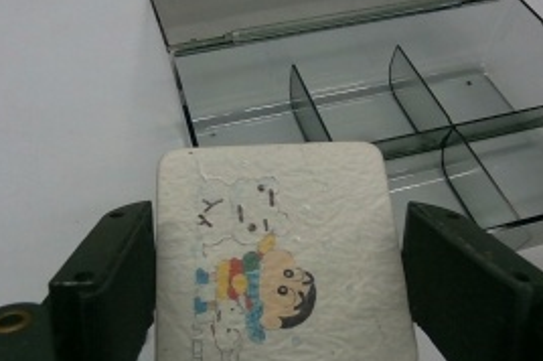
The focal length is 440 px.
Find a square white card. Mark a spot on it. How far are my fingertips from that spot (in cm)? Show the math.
Where the fingertips would meet: pixel (283, 228), depth ~ 11.2 cm
Square white card: pixel (282, 311), depth ~ 8.6 cm
Forward = object depth - fingertip depth = 8.6 - 11.2 = -2.6 cm
Right of the fingertips ~ -0.3 cm
Down from the fingertips ~ 1.5 cm
Distance = sqrt(forward**2 + right**2 + down**2) = sqrt((-2.6)**2 + (-0.3)**2 + 1.5**2) = 3.0 cm
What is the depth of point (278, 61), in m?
0.223
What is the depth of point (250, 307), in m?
0.086
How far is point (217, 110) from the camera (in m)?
0.238
